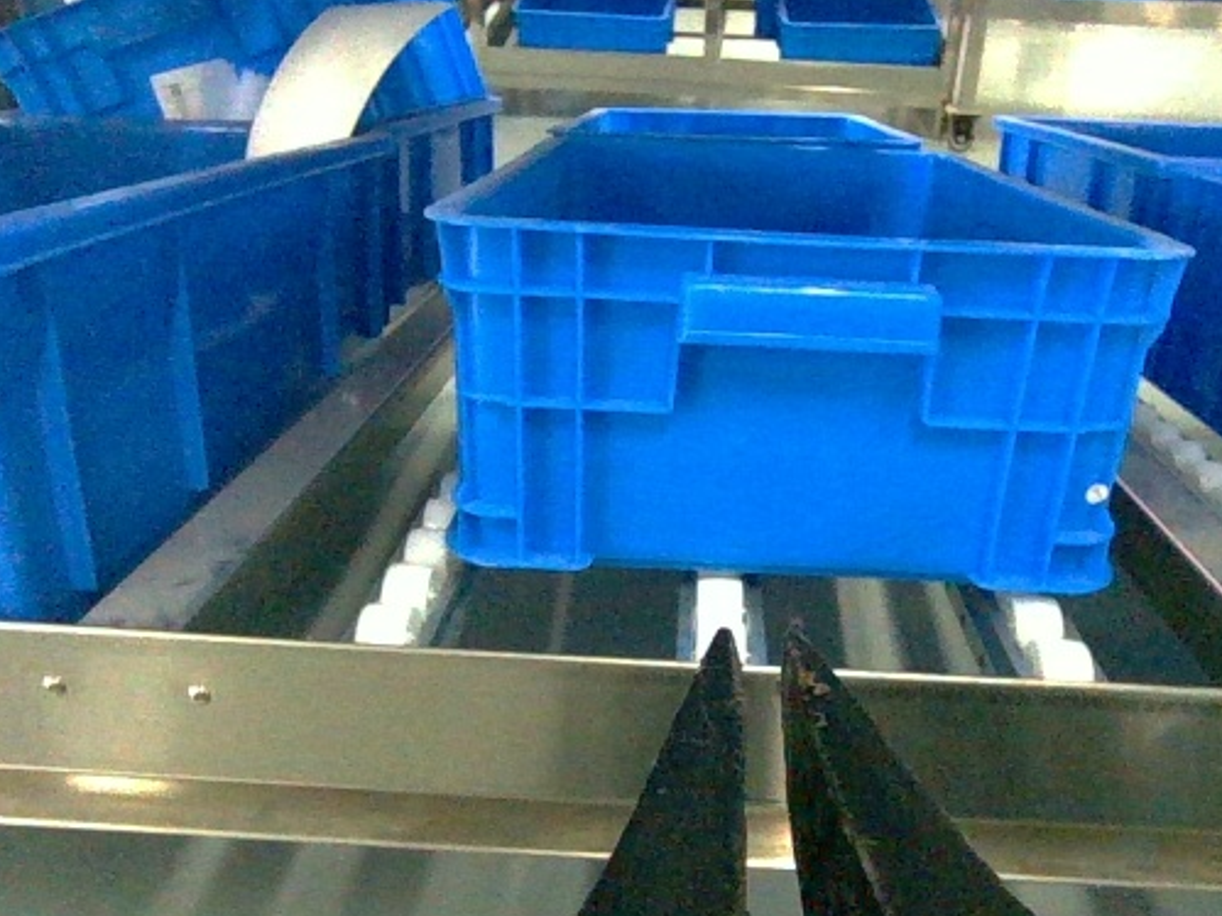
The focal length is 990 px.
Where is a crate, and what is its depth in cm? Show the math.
Location: (748, 353)
Endpoints: (458, 344), (1138, 374)
Size in pixels = √((1138 - 458)² + (374 - 344)²) = 681 px
Actual size ≈ 28.7 cm
Distance = focal length · actual size / size in pixels = 990 · 28.7 / 681 = 41.7 cm
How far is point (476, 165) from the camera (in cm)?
110.1
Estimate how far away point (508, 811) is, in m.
0.390
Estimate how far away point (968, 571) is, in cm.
45.2
